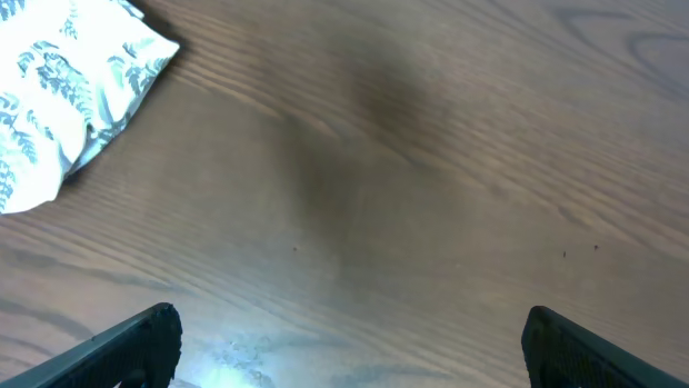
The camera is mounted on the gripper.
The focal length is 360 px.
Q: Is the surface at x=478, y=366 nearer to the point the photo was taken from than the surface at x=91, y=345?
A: no
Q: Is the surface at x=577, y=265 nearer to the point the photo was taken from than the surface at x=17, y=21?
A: no
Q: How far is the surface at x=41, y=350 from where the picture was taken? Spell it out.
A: twenty-nine centimetres
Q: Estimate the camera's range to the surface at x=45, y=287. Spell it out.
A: thirty centimetres
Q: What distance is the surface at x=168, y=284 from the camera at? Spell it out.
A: thirty-one centimetres
